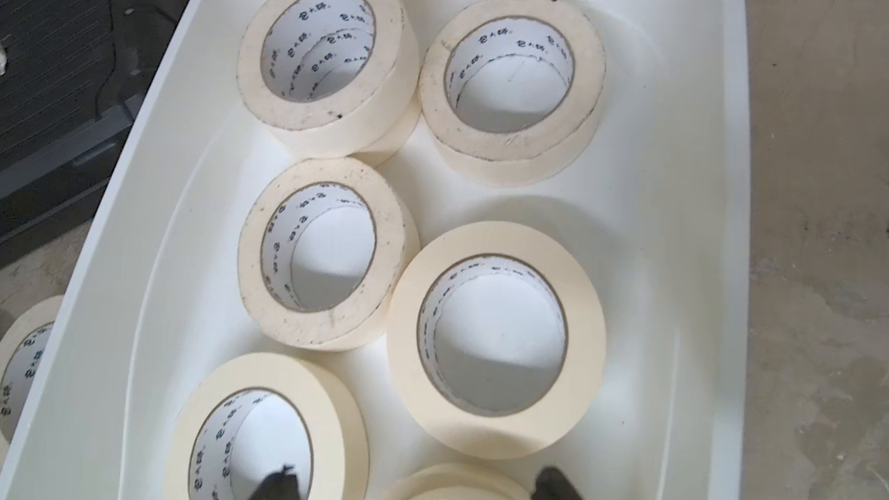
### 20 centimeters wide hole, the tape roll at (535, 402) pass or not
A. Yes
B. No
A.

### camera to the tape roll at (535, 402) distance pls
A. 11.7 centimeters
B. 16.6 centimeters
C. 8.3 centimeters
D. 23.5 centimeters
D.

